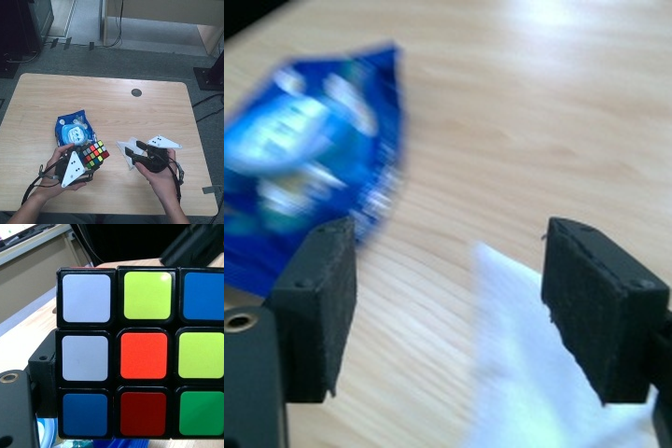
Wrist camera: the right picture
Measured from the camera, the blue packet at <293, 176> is 244 mm away.
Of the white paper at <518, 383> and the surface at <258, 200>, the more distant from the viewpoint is the surface at <258, 200>.
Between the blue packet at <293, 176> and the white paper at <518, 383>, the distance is 172 mm.
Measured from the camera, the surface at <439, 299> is 219 mm away.
